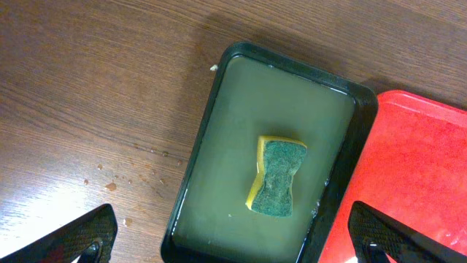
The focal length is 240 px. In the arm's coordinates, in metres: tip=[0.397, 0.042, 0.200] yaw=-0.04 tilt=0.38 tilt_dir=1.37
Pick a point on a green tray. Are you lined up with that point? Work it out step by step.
Green tray: pixel (211, 139)
Spot straight below the gripper: (224, 145)
Gap right in the picture ≈ -0.015 m
Gap up in the picture ≈ 0.007 m
Picture right, in the arm's axes = (cos(yaw), sin(yaw)) = (cos(-0.04), sin(-0.04)) = (0.999, -0.040)
Picture up, in the arm's axes = (-sin(yaw), cos(yaw)) = (0.040, 0.999)
Move = gap right × picture right + gap up × picture up = -0.015 × (0.999, -0.040) + 0.007 × (0.040, 0.999) = (-0.015, 0.008) m
New position = tip + move = (0.397, 0.042) + (-0.015, 0.008) = (0.382, 0.050) m
Length of the move = √((-0.015)² + 0.008²) = 0.017 m
Lined up (within 0.02 m)? 0.017 < 0.02, so yes
